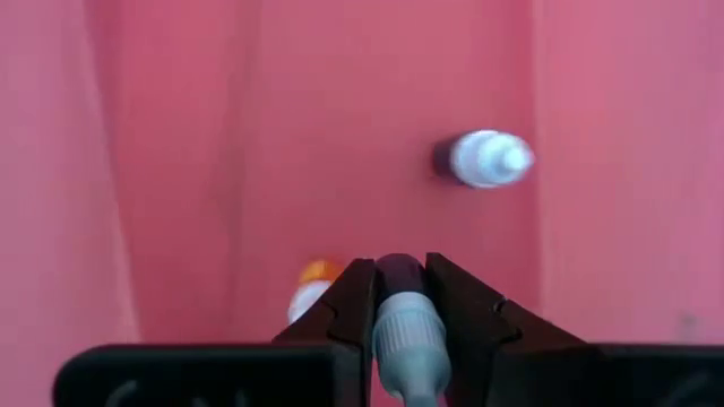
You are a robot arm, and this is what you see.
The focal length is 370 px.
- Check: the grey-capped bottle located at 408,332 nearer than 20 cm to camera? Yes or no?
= Yes.
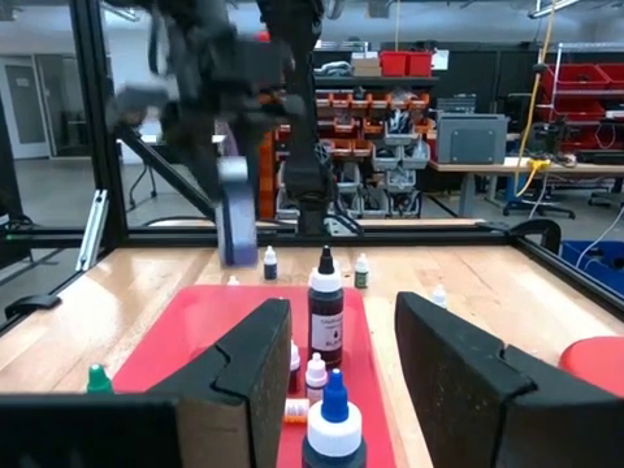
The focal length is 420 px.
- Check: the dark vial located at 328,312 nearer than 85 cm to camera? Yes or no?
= Yes.
